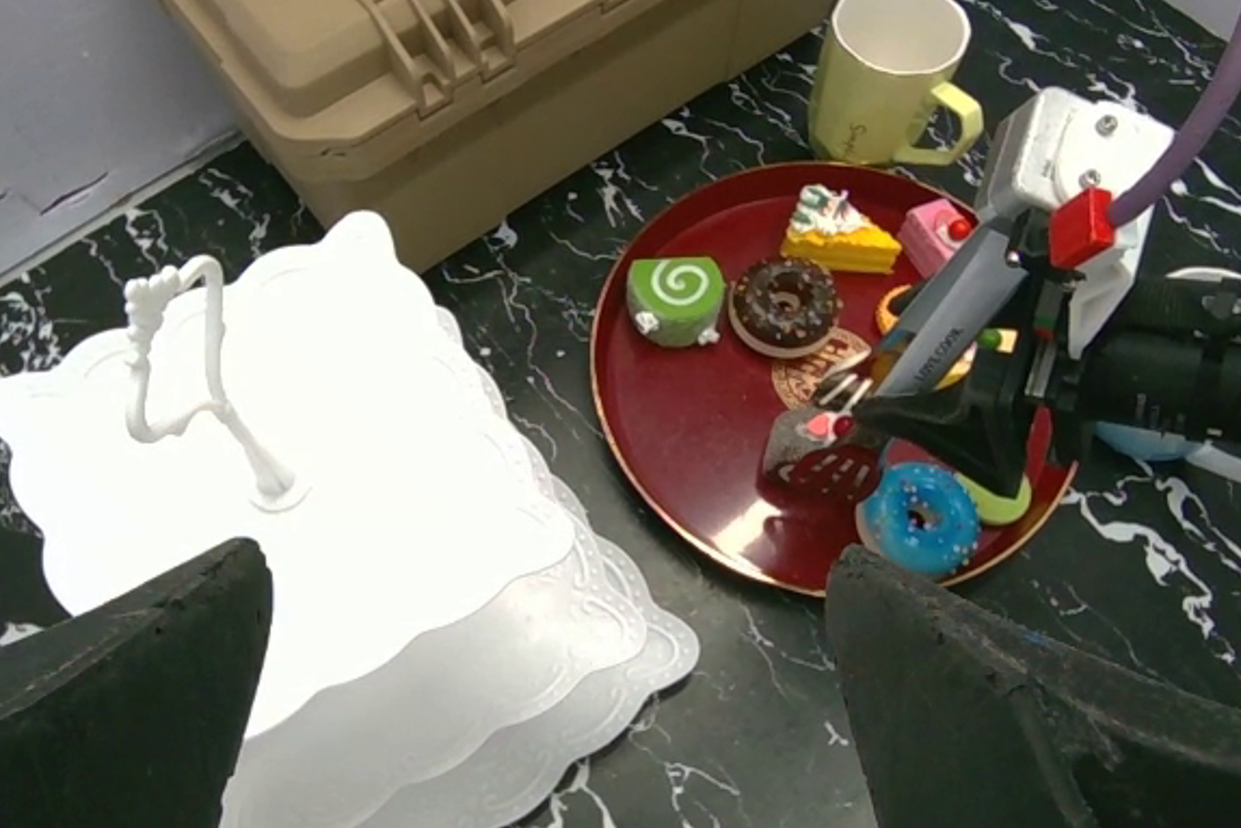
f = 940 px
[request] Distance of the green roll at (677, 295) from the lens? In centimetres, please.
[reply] It's roughly 58.2 cm from the lens.
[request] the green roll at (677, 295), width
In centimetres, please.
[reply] I'd put it at 5.9 cm.
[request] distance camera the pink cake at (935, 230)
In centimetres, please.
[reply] I'd say 59.3 cm.
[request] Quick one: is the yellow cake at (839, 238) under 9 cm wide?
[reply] yes
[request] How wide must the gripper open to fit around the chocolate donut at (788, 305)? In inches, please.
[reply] Close to 2.6 in.
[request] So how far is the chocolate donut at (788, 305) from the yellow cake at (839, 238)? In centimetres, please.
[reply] The distance is about 5.6 cm.
